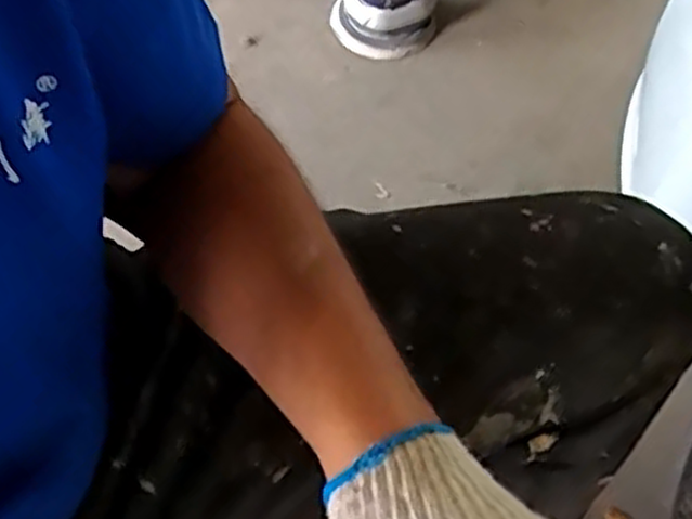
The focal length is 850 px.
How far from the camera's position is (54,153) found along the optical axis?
1.001ft

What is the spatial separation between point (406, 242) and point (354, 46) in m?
0.723

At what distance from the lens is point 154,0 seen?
1.075ft

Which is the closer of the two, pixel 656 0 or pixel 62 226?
pixel 62 226

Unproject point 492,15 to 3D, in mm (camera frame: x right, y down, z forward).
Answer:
(208, -346, 1210)

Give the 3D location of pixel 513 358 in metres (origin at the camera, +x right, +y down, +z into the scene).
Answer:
(0.089, 0.052, 0.460)

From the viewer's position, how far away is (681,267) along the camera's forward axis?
0.458 metres

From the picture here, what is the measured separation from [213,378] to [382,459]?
8.44 inches

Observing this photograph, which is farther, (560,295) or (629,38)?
(629,38)

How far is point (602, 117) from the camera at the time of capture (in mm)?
1165

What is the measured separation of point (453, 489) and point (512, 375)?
20.3cm

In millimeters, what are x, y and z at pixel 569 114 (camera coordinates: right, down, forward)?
(305, -199, 1172)

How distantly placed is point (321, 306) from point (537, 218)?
19.9cm

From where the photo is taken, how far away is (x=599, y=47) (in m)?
1.192

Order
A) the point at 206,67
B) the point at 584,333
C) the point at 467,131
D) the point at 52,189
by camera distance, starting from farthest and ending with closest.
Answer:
the point at 467,131 → the point at 584,333 → the point at 206,67 → the point at 52,189

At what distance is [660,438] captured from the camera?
938mm

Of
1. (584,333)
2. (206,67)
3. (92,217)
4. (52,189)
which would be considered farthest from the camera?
(584,333)

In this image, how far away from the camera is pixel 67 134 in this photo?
1.008 feet

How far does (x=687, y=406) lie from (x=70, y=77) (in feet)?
2.708

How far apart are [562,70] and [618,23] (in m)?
0.101

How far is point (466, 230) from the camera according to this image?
1.596ft

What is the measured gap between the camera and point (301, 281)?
33.4 centimetres
